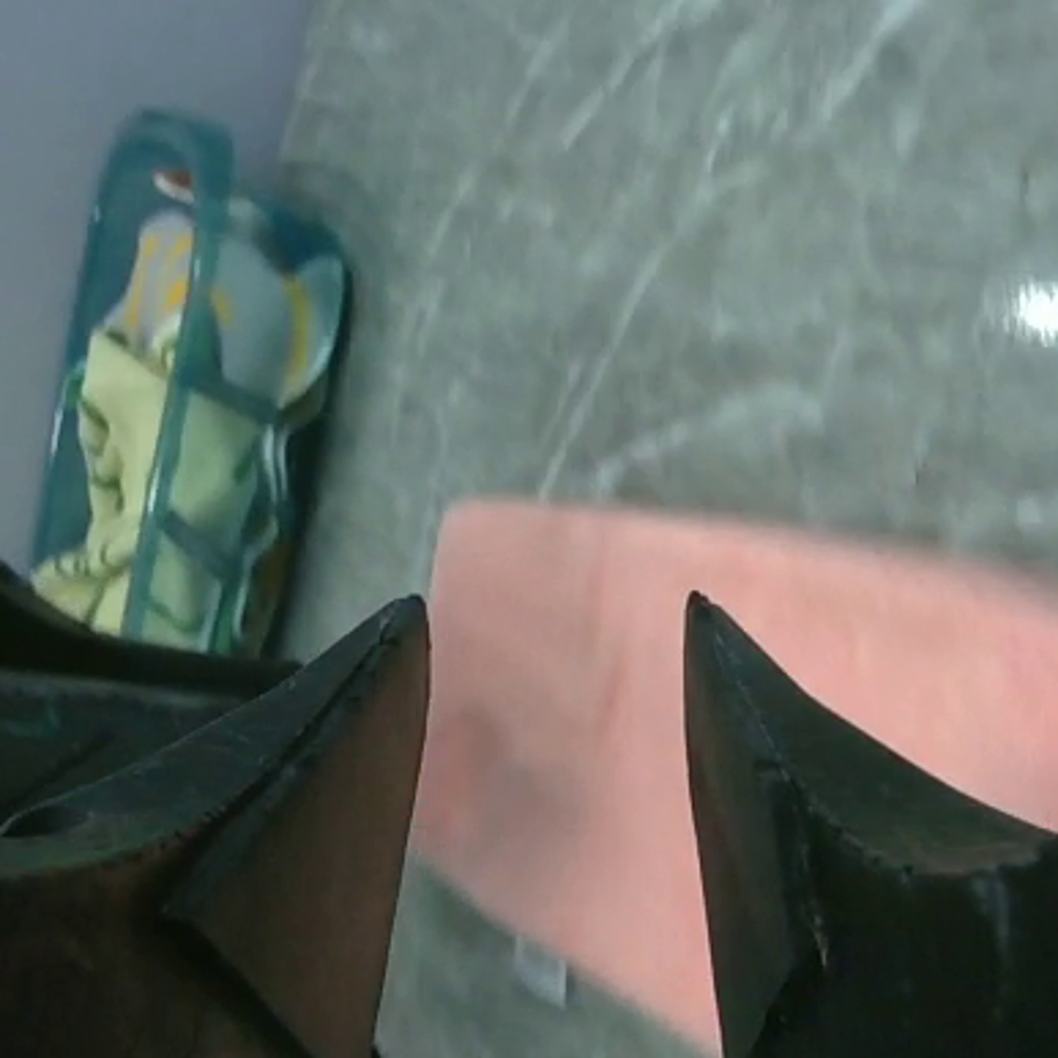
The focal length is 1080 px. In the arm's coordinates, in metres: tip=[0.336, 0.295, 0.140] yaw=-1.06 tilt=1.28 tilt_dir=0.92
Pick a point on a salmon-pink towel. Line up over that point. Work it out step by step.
Salmon-pink towel: pixel (1056, 698)
Where the gripper would land: (990, 654)
Error right in the picture ≈ 0.013 m
Error up in the picture ≈ -0.009 m
Picture right, in the arm's axes = (cos(yaw), sin(yaw)) = (cos(-1.06), sin(-1.06)) = (0.489, -0.872)
Picture up, in the arm's axes = (-sin(yaw), cos(yaw)) = (0.872, 0.489)
Move = error right * picture right + error up * picture up = 0.013 * (0.489, -0.872) + (-0.009) * (0.872, 0.489) = (-0.001, -0.016) m
Goal = tip + move = (0.336, 0.295) + (-0.001, -0.016) = (0.335, 0.279) m
Length of the move = sqrt((-0.001)^2 + (-0.016)^2) = 0.016 m
Already lined up (within 0.02 m)? 0.016 < 0.02, so yes
